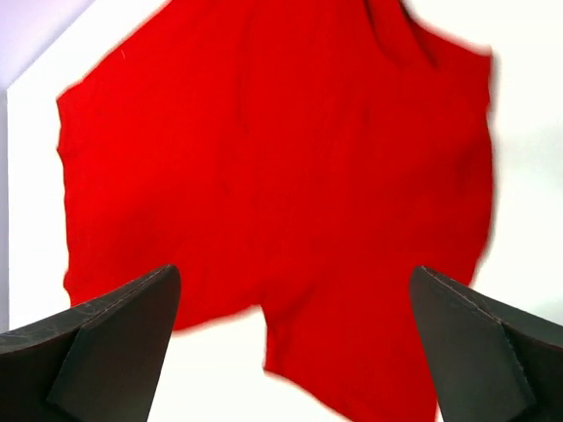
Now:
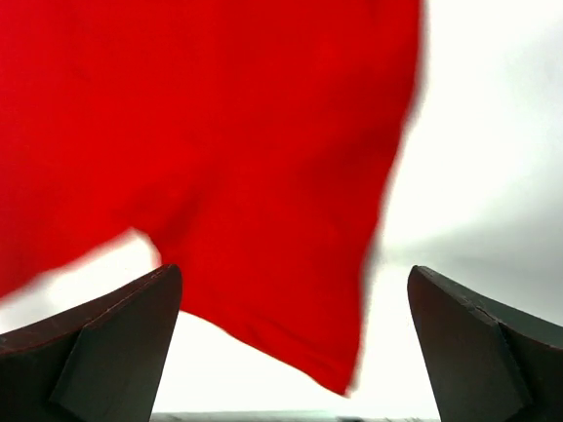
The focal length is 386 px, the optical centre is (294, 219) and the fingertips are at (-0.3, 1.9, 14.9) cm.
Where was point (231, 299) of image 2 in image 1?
[328, 374]
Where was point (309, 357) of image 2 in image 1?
out of view
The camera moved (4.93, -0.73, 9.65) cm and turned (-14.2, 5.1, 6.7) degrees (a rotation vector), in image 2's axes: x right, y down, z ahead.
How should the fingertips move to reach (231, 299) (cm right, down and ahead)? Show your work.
Match in image 1: (328, 374)
Lens distortion: small
With the camera's turn undone = (328, 374) rotated by (14.2, -5.1, -6.7) degrees = (304, 268)
Parallax in x = 304 - 231 = 73 px
Pixels from centre = 304 - 294 = 10 px
Depth = (focal length · move right - pixels from centre · move ahead) / parallax = (386 · 4.93 - 10 · 9.65) / 73 = (1902.98 - 96.5) / 73 = 1806.48 / 73 = 24.7 cm
Right of the camera = (x - centre x) · depth / focal length = (231 - 294) · 24.7 / 386 = -4.0 cm
Down from the camera = (y - centre y) · depth / focal length = (299 - 219) · 24.7 / 386 = 5.1 cm
Offset = (right, down, depth) - fingertips = (-4.0, 5.1, 24.7) - (-0.3, 1.9, 14.9) = (-3.7, 3.2, 9.8) cm
If I closed now, would that point be between the fingertips? no
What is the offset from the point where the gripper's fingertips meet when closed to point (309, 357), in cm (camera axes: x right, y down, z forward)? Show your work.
Match in image 1: out of view, so can't triangulate
Depth ≈ 22.5 cm
Right of the camera = (x - centre x) · depth / focal length = (309 - 294) · 22.5 / 386 = 0.9 cm
Down from the camera = (y - centre y) · depth / focal length = (357 - 219) · 22.5 / 386 = 8.0 cm
Offset = (right, down, depth) - fingertips = (0.9, 8.0, 22.5) - (-0.3, 1.9, 14.9) = (1.2, 6.1, 7.6) cm
If I closed now, would that point be between the fingertips? no
